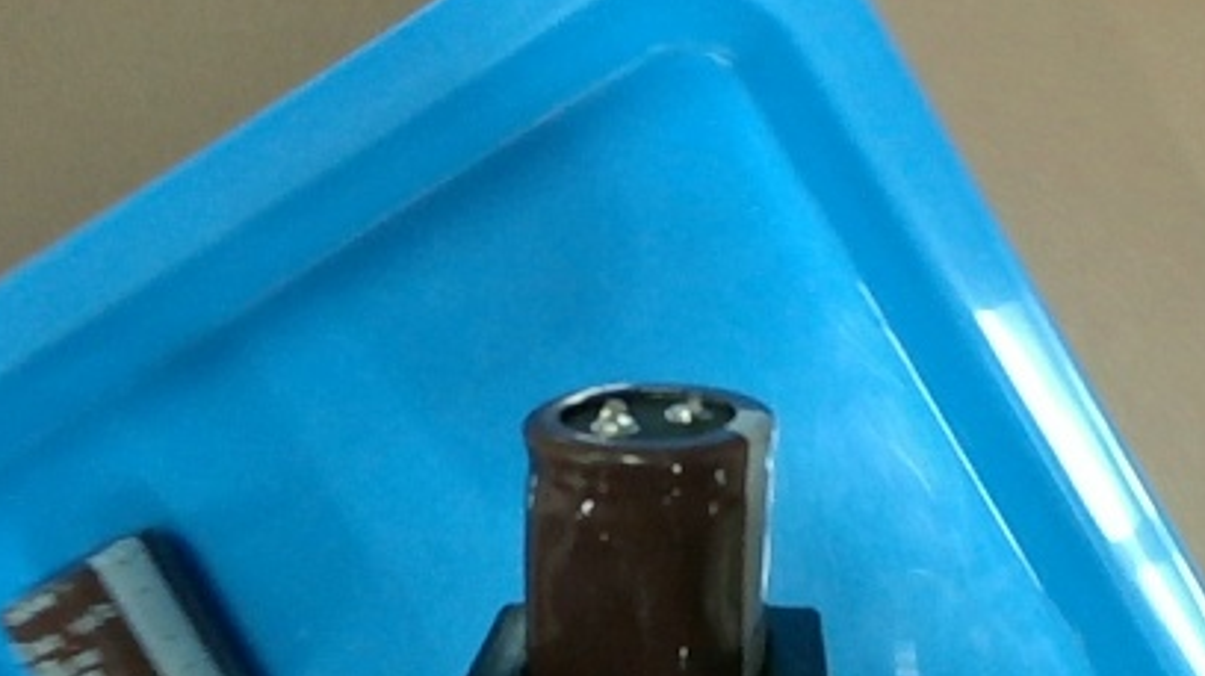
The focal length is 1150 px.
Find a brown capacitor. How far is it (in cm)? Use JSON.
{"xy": [648, 488], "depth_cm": 12.2}
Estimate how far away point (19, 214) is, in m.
0.221
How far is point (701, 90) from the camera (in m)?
0.217
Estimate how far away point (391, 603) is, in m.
0.230
